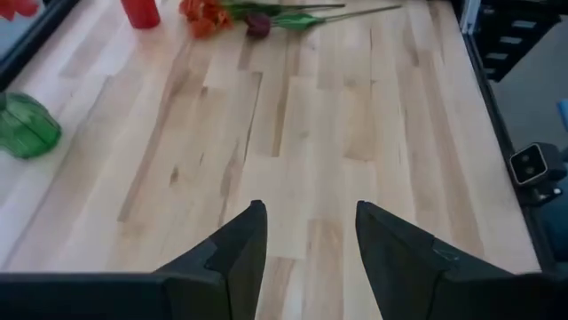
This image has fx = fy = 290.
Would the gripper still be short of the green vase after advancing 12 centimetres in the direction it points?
yes
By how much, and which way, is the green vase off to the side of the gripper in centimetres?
left: 31.8 centimetres
